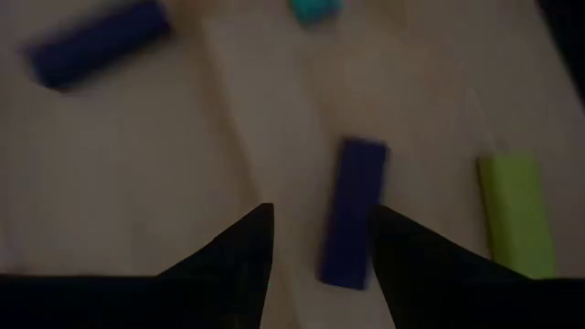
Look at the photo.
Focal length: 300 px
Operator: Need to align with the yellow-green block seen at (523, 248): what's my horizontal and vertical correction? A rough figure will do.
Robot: Right: 11cm / down: 3cm
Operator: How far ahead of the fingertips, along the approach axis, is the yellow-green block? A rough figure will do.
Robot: 3cm
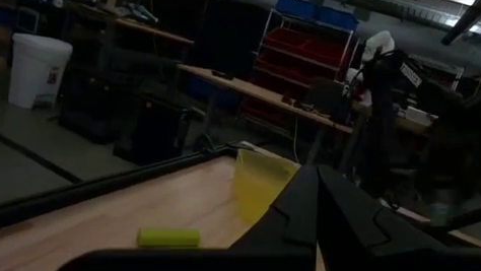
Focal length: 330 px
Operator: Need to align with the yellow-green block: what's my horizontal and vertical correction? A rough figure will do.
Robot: Left: 18cm / down: 22cm
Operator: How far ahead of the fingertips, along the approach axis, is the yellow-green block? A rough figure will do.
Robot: 24cm
